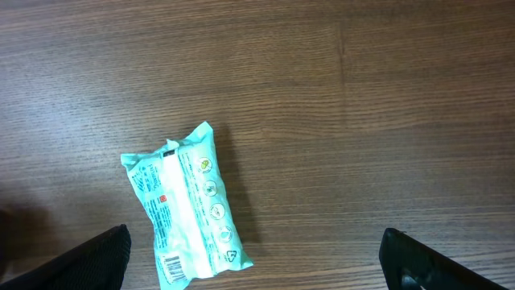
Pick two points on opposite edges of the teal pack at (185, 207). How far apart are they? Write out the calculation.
Actual size ~ 6.4 cm
Edge pixels: (150, 219), (225, 195)
Apparent size = sqrt((225 - 150)**2 + (219 - 195)**2) = 79 px
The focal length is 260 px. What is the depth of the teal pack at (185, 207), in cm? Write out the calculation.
Distance from the camera = focal length * actual size / apparent size = 260 * 6.4 / 79 = 21.1 cm
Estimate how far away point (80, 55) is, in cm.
24.0
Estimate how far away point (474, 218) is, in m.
0.229
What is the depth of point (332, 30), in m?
0.235
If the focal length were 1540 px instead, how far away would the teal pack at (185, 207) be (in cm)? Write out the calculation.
Distance from the camera = focal length * actual size / apparent size = 1540 * 6.4 / 79 = 124.8 cm
